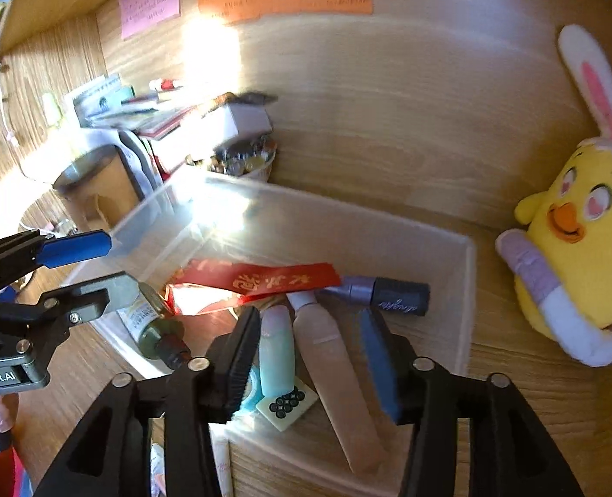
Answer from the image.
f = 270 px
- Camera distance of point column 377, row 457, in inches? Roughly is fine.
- Roughly 5 inches from the viewpoint.
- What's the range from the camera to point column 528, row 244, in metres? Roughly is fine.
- Roughly 0.15 metres.
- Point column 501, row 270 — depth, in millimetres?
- 224 millimetres from the camera.
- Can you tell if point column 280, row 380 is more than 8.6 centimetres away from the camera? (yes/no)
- Yes
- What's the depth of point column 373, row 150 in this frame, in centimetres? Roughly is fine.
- It's 27 centimetres away.
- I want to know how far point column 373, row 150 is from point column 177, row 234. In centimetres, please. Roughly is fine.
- The distance is about 22 centimetres.
